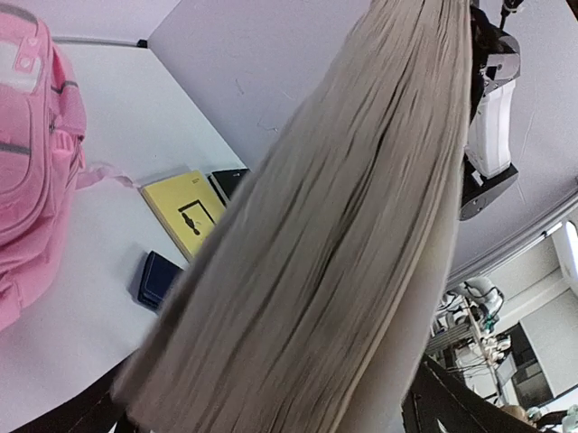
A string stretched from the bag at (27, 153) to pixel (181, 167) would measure 344 millimeters.
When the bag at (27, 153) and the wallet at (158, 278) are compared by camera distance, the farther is the wallet.
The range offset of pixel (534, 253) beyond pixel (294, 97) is 3528 millimeters.
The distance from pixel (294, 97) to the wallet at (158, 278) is 527 millimeters.
